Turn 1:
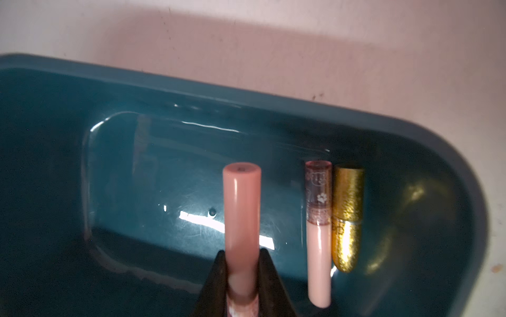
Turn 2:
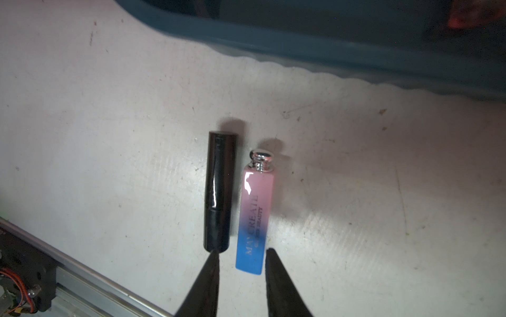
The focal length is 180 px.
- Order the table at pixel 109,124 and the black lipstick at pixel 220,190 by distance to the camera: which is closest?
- the black lipstick
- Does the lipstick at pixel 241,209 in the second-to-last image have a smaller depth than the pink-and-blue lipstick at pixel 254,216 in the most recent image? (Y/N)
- Y
